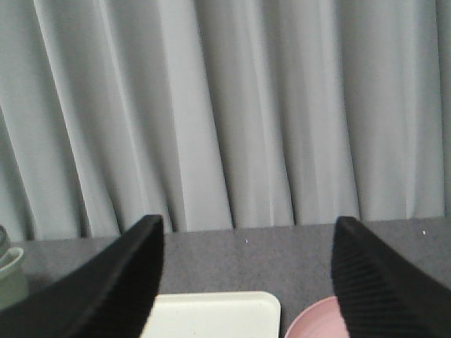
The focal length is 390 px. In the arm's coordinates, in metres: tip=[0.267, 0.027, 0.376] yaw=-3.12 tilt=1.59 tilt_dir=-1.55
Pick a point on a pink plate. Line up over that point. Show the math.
Pink plate: at (318, 327)
Where the gripper would land: below the picture
Offset right in the picture ≈ 0.041 m
Offset up in the picture ≈ 0.284 m
Picture right, in the arm's axes = (cos(yaw), sin(yaw)) = (cos(-3.12), sin(-3.12)) = (-1.000, -0.022)
Picture up, in the arm's axes = (-sin(yaw), cos(yaw)) = (0.022, -1.000)
Move = offset right × picture right + offset up × picture up = 0.041 × (-1.000, -0.022) + 0.284 × (0.022, -1.000) = (-0.035, -0.285) m
Goal = tip + move = (0.267, 0.027) + (-0.035, -0.285) = (0.232, -0.258) m
Distance to move = √((-0.035)² + (-0.285)²) = 0.287 m
Lined up before moving (within 0.02 m)? 0.287 ≥ 0.02, so no
